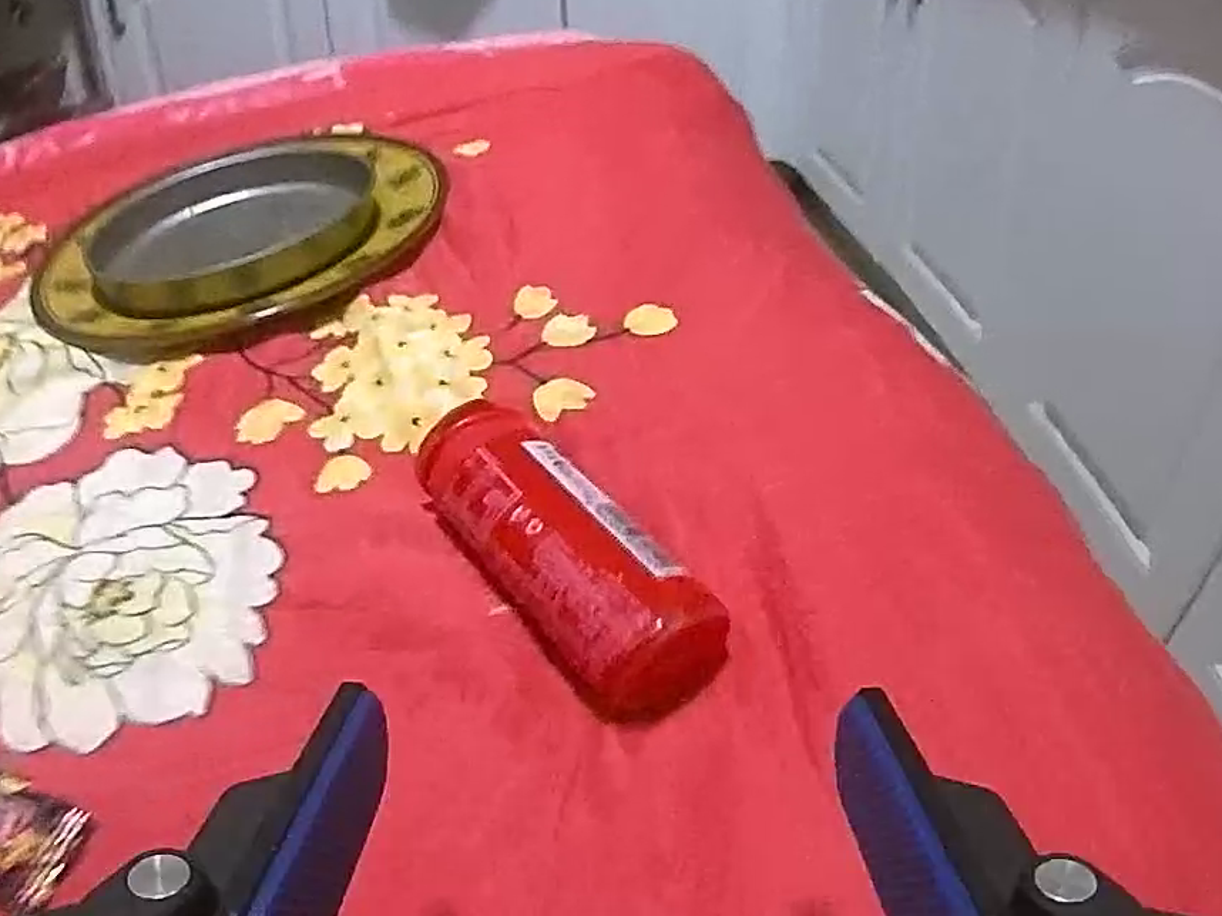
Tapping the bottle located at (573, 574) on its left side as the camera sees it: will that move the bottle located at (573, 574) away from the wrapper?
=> yes
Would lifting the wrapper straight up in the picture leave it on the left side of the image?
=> yes
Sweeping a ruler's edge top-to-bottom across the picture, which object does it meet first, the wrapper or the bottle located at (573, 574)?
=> the bottle
